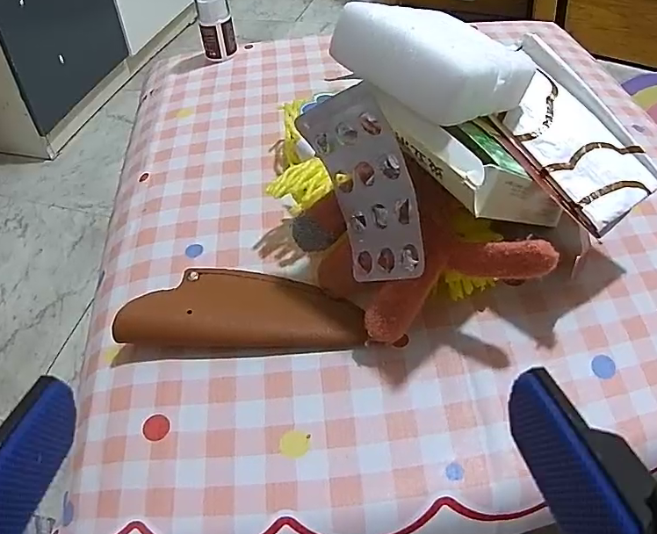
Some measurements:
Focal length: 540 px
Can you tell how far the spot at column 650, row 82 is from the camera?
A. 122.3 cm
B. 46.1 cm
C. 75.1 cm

A

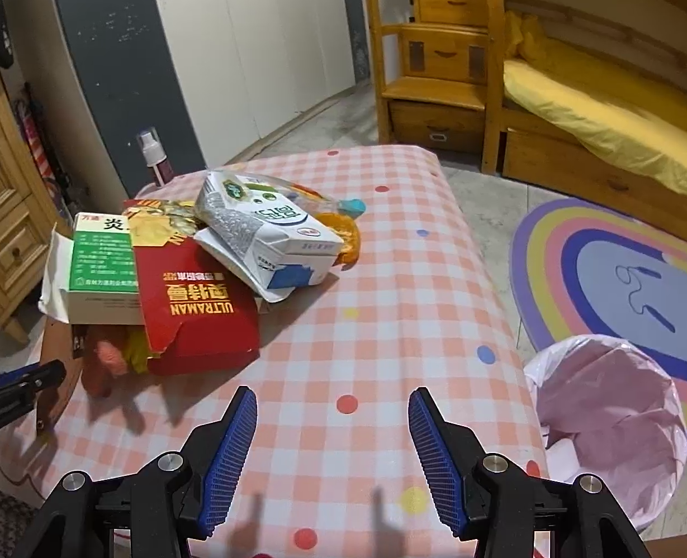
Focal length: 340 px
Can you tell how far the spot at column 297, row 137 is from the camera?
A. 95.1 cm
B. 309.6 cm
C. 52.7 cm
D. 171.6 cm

D

